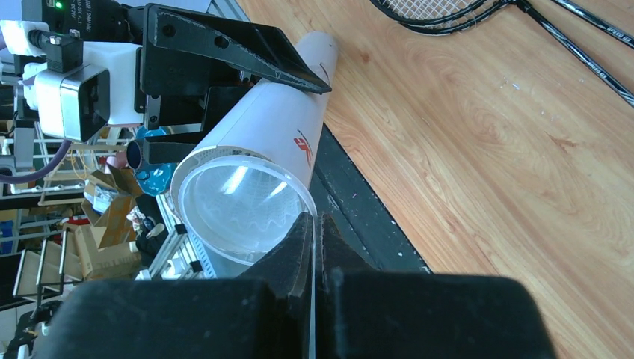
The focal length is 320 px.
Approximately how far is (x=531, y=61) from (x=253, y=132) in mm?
320

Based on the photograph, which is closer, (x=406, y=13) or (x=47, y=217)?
(x=406, y=13)

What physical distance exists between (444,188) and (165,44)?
33.3cm

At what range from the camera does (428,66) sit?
39.6cm

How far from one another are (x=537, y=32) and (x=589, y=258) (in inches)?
8.99

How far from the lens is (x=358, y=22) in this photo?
0.46 m

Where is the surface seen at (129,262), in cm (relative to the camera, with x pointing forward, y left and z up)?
(298.6, 172.6, -79.9)

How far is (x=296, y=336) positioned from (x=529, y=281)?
1.230 ft

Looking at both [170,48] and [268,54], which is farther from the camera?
[268,54]

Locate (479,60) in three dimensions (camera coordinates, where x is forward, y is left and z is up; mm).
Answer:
(358, -187, 131)

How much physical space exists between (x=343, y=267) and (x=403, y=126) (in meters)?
0.37

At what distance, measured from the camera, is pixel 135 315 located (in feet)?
0.10

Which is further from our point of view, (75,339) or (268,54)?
(268,54)

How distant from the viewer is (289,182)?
138 mm

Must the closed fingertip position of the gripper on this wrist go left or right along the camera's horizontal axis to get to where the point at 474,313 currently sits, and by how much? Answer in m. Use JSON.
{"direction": "right", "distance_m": 0.022}

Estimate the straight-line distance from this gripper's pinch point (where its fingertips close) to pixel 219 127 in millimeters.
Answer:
62

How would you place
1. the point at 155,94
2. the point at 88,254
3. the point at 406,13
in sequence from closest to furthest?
the point at 155,94, the point at 406,13, the point at 88,254

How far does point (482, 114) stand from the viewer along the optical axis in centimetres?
36.0

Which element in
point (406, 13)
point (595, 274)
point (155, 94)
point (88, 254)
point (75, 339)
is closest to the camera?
point (75, 339)

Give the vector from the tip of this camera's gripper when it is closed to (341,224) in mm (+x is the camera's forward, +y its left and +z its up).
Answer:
(345, -48, -53)

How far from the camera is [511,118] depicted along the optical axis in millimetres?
342

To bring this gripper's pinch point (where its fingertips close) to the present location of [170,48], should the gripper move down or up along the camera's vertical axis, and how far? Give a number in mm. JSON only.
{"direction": "up", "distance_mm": 102}

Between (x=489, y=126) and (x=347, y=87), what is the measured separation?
0.20m

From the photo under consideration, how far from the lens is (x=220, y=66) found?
258mm

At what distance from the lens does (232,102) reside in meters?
0.28

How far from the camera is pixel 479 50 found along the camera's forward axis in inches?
14.05

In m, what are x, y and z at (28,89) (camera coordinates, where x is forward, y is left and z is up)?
(0.185, 0.166, 0.051)
